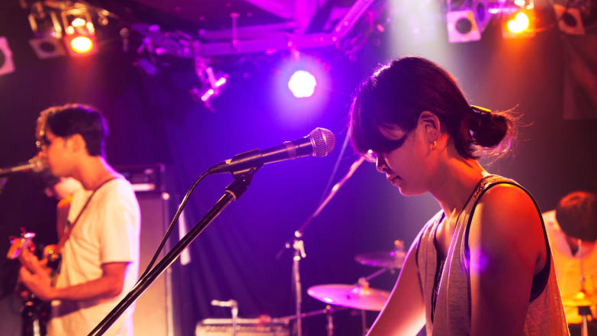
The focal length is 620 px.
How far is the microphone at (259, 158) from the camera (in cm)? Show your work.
Edge pixels: (209, 167), (334, 145)
Physical size across the line of sight: about 33.3 cm
Apparent size = sqrt((334 - 209)^2 + (167 - 145)^2) = 127 px
Distance from the camera = focal length * physical size / apparent size = 620 * 33.3 / 127 = 162.6 cm
